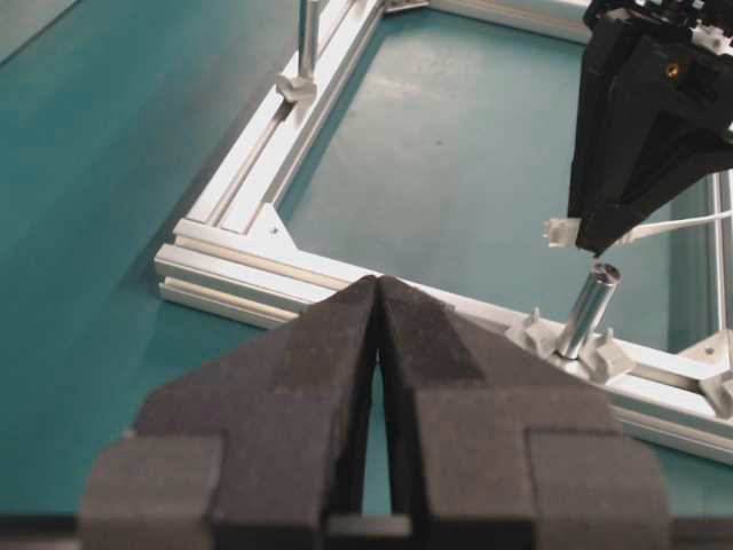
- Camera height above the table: 29 cm
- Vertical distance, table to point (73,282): 0 cm
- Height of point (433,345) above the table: 22 cm
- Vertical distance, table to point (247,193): 2 cm
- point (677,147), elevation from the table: 15 cm
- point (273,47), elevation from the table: 0 cm
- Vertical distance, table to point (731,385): 3 cm
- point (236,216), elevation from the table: 2 cm
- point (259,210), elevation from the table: 2 cm
